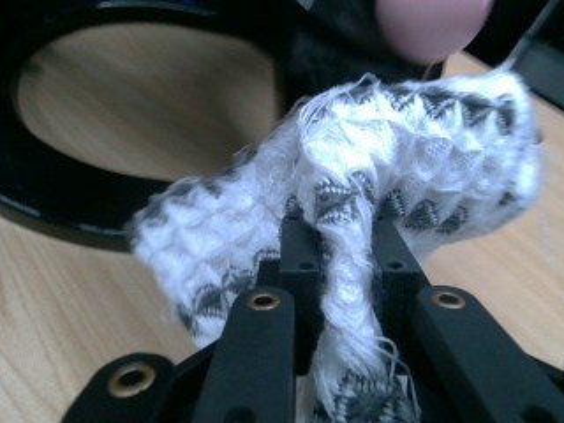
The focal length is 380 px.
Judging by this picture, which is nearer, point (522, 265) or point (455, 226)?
point (455, 226)

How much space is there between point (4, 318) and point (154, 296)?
5.4 centimetres

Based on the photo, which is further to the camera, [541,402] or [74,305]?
[74,305]

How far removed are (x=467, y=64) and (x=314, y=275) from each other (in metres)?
0.423

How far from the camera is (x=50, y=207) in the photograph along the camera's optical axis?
0.582ft

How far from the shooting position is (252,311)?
0.222ft

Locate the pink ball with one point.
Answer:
(429, 22)

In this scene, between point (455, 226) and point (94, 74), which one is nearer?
point (455, 226)

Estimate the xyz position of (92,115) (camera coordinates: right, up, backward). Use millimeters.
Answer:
(-113, 58, -235)

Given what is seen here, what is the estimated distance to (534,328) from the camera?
0.657 feet

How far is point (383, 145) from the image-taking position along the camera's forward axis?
9.0cm

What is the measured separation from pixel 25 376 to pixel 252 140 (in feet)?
0.552

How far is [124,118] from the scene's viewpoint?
239 millimetres

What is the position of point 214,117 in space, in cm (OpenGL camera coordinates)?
(-4.5, 6.3, -25.8)

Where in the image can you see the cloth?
(388, 150)

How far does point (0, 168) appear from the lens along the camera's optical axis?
7.30 inches

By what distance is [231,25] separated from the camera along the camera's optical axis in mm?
336

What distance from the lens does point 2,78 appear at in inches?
8.91

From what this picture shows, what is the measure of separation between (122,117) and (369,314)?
21.5 centimetres
